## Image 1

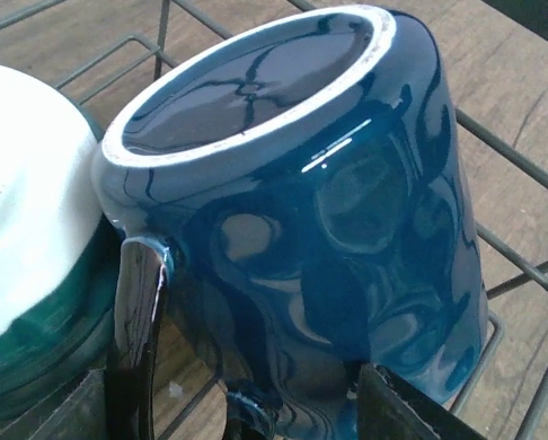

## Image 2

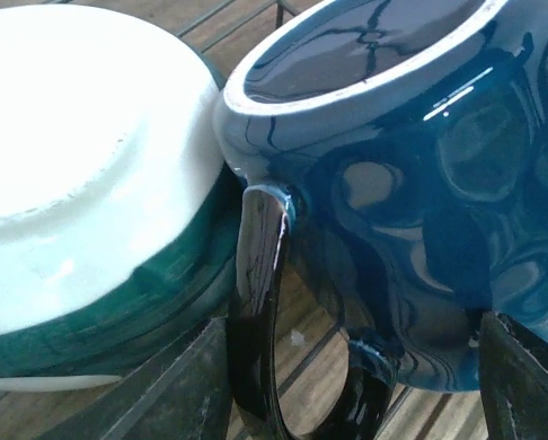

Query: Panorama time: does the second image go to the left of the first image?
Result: Yes.
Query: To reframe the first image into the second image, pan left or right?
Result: Left.
